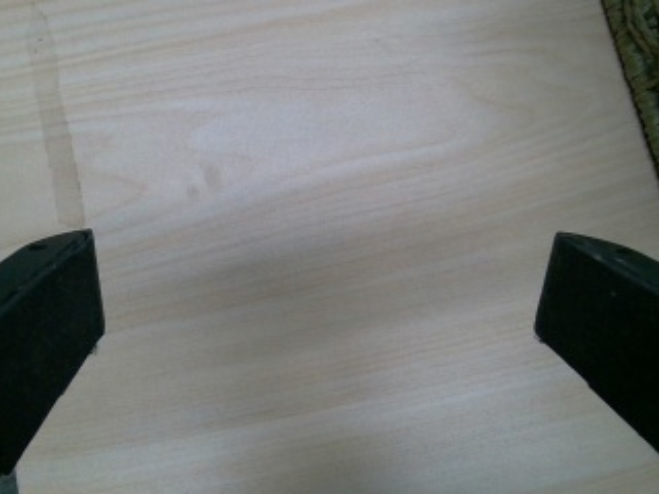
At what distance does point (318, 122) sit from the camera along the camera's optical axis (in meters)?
0.165

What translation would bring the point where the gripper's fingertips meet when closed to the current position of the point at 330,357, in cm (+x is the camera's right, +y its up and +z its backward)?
(0.1, -3.0, -4.1)

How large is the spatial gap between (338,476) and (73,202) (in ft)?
0.436

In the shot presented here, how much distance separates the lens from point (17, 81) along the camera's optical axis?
157mm

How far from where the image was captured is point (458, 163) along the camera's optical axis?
0.552 feet

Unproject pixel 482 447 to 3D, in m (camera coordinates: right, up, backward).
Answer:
(0.051, -0.068, -0.156)

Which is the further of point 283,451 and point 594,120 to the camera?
point 594,120

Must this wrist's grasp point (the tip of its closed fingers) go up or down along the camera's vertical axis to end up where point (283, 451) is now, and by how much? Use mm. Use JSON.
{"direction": "down", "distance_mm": 61}

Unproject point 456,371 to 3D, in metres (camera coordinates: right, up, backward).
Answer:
(0.043, -0.043, -0.158)

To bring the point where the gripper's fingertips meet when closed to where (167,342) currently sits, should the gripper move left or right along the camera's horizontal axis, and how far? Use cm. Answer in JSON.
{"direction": "left", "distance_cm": 5.5}

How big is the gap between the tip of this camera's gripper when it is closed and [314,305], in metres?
0.045

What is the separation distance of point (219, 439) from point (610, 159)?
0.173 meters

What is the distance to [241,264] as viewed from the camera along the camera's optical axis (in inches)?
6.14

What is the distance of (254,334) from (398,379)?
0.052 metres

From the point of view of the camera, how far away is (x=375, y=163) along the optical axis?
6.51 inches

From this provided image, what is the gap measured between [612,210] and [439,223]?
6.4 centimetres

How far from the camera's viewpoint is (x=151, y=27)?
16.4 centimetres

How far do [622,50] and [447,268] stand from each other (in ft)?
0.349

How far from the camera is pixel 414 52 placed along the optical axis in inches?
6.81

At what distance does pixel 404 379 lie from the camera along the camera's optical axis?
156 mm

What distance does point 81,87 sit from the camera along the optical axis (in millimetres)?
159

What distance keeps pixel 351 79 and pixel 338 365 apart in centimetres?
10.5

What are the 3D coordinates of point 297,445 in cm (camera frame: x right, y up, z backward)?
(-1.1, -6.7, -15.0)

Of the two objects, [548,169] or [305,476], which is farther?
[548,169]
